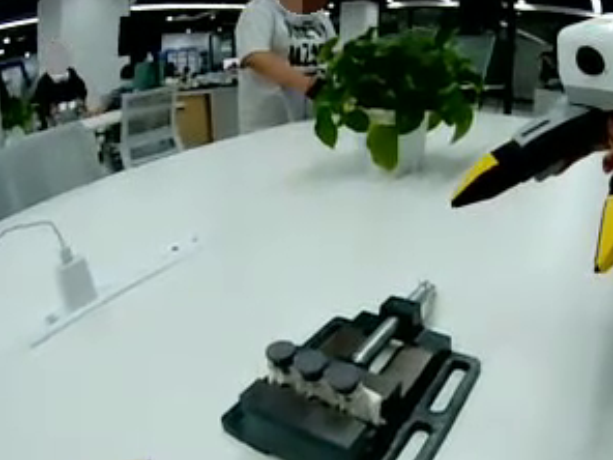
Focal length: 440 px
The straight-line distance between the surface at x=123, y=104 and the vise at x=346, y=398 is 124.9 inches.
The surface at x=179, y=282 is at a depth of 19.1 inches.
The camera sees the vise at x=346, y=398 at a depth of 9.4 inches.
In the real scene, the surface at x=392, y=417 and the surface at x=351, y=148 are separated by 36.6 inches, point to point.
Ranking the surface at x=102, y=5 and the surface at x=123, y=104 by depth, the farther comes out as the surface at x=102, y=5.
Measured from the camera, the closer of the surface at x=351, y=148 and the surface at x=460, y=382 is the surface at x=460, y=382.
